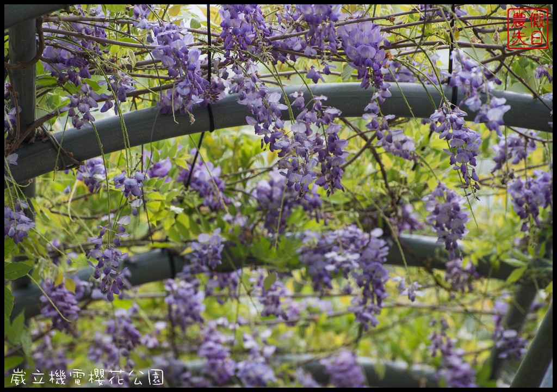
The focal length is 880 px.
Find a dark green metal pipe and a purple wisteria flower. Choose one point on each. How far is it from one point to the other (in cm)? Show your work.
Dark green metal pipe: at (234, 114), depth ~ 221.6 cm
Purple wisteria flower: at (179, 65), depth ~ 196.1 cm
Offset in the image plane ~ 14.2 cm
Depth offset = 221.6 - 196.1 = 25.5 cm
Straight-line distance = sqrt(offset in the image plane**2 + depth offset**2) = sqrt(14.2**2 + 25.5**2) = 29.2 cm
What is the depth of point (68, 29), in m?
2.084
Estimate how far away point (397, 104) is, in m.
2.222
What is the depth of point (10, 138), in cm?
217.1
